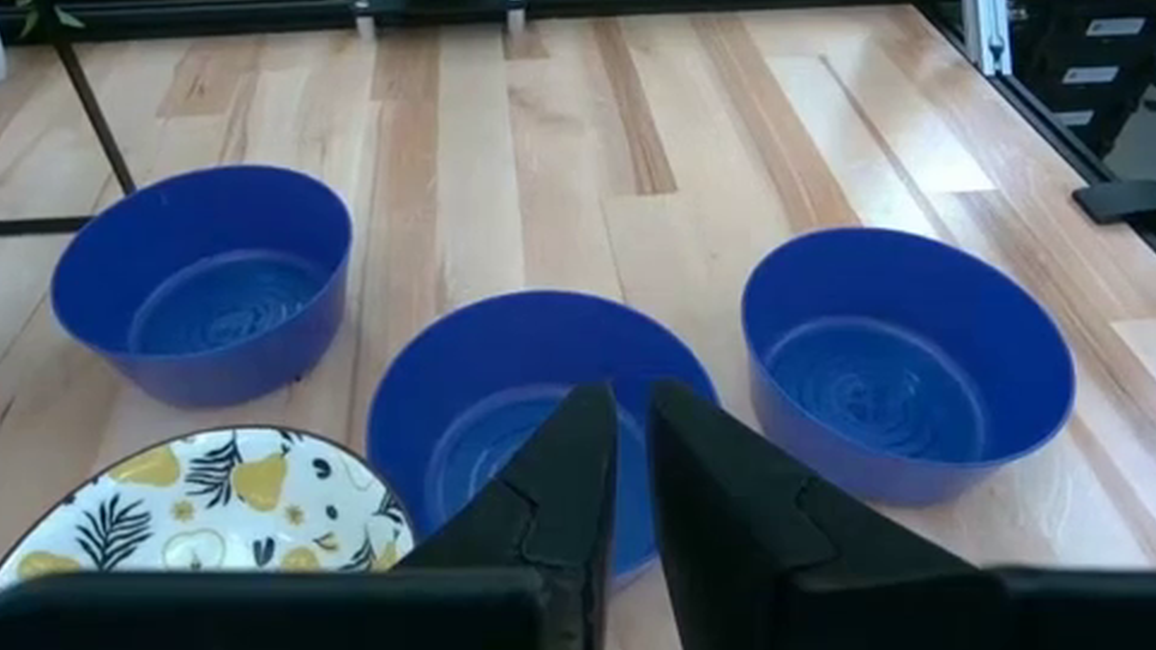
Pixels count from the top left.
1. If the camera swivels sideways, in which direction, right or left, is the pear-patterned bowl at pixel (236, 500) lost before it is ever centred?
right
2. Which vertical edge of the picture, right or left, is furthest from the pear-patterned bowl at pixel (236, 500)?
right
